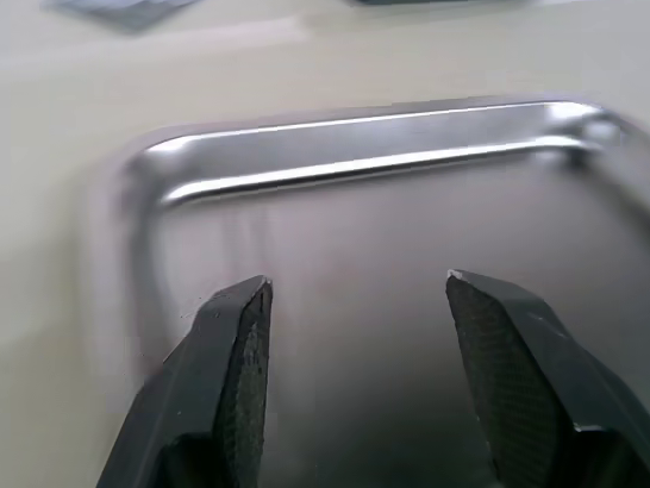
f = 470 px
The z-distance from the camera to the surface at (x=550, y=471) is 6.2 cm.
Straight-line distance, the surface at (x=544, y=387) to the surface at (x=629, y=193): 27.9 cm.
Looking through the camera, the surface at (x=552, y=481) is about 6.2 cm away.
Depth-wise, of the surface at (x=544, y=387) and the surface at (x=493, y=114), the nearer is the surface at (x=544, y=387).
